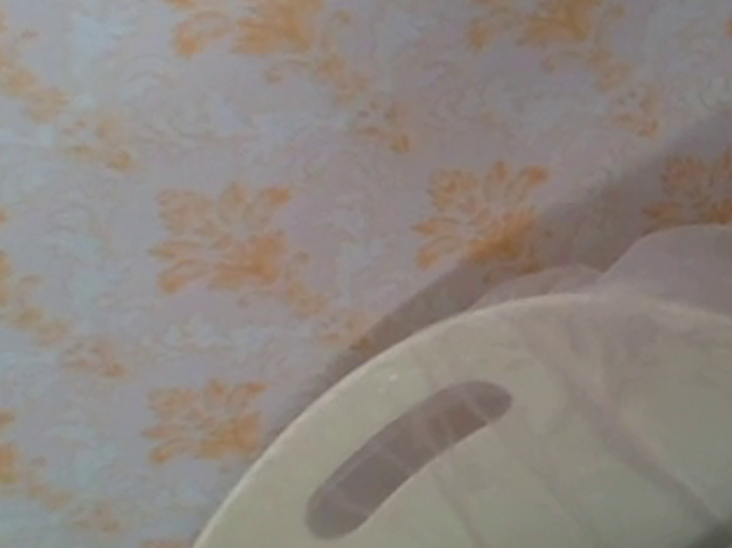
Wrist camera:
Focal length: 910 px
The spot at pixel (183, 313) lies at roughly 0.350 metres from the camera.
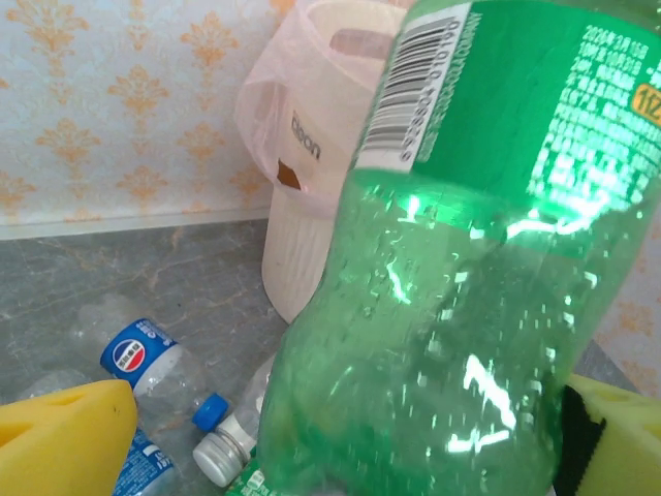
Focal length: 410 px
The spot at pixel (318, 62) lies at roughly 0.272 metres from the camera.
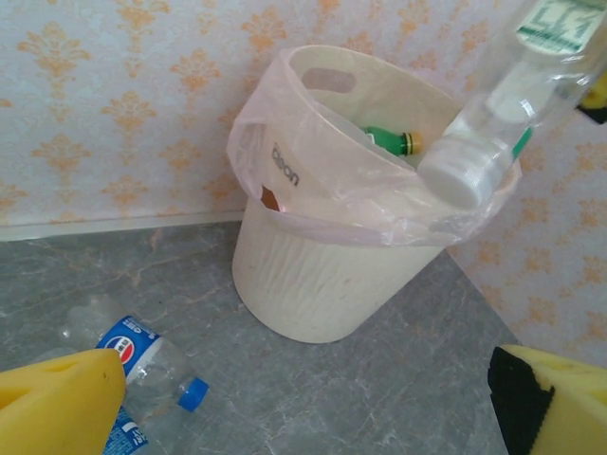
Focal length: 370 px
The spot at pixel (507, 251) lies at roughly 0.732 metres from the camera.
